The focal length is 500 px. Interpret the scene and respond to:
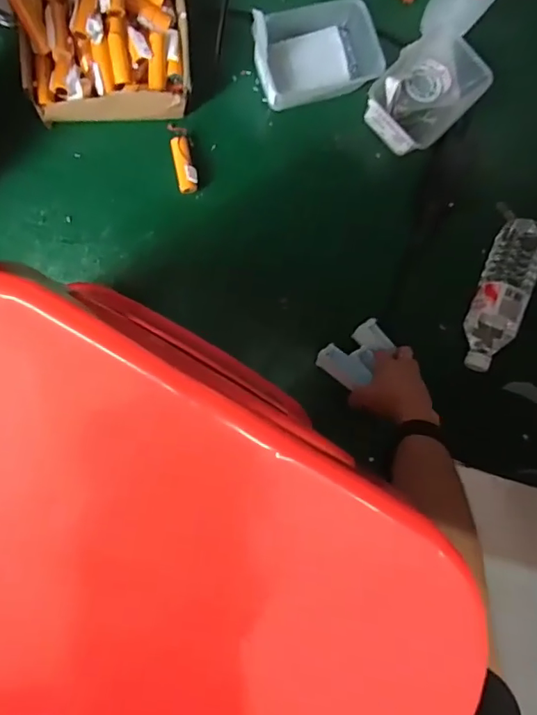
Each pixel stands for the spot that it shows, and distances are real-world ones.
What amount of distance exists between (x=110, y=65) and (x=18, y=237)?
0.820ft

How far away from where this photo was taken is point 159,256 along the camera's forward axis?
0.683m

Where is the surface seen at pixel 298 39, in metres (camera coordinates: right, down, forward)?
(0.041, -0.455, 0.716)

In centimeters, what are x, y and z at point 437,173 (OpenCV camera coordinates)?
(26.9, -29.8, 83.0)

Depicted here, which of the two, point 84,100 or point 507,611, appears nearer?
point 507,611

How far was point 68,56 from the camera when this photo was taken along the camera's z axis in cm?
59.7

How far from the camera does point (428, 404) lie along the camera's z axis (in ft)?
2.036

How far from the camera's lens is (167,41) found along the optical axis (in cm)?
63.9

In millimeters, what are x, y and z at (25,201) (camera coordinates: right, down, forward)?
(-326, -210, 646)

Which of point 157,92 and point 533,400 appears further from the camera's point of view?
point 533,400

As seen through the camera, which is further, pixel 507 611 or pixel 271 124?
pixel 271 124

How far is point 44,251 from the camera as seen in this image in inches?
25.48

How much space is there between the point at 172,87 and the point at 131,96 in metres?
0.055

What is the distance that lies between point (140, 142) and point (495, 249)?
54.6cm

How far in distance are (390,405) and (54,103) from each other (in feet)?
1.829

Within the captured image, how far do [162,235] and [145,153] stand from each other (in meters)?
0.115

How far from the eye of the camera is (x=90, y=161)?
66.3 centimetres

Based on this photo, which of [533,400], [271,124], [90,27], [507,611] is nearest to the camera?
[507,611]

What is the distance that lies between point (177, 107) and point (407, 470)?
1.734 ft

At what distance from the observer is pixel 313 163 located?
0.772 metres

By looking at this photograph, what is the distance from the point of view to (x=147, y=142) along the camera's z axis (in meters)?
0.675

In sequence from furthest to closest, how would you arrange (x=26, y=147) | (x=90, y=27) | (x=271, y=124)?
(x=271, y=124), (x=26, y=147), (x=90, y=27)

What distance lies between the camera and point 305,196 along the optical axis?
2.521 ft
